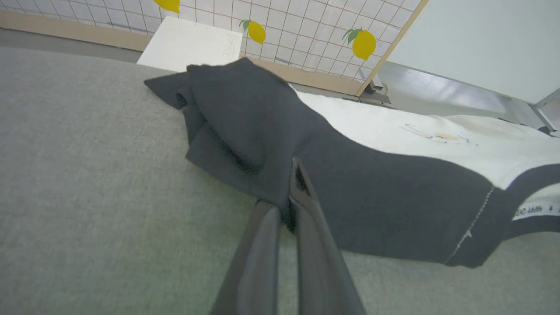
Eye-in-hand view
Report the depth difference of the spot at (71, 24) with respect to the spot at (124, 217).

~19.4 in

For this image, determine the depth of the spot at (405, 80).

~40.3 in

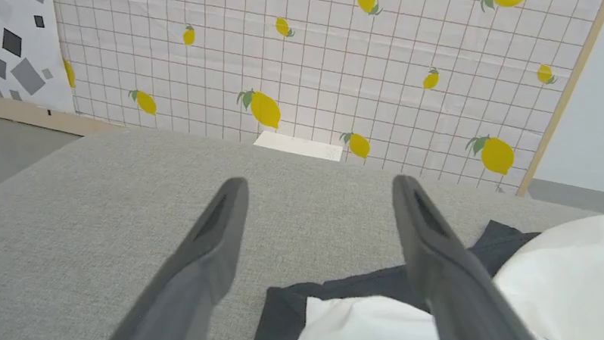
Report the depth difference of the spot at (164, 95) with respect to the lemon-print panel at (313, 39).

~5.9 in

For this image, determine the depth of the spot at (82, 318).

~9.1 in

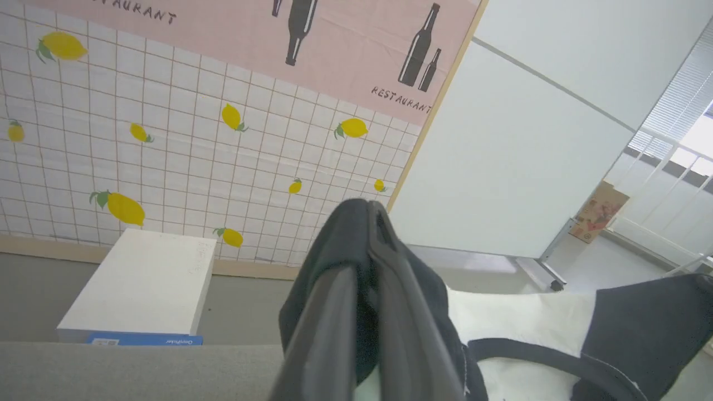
Report the depth difference of the spot at (385, 191) with respect to the spot at (169, 173).

~6.9 in

For this image, determine the depth of the spot at (272, 313).

~31.6 in

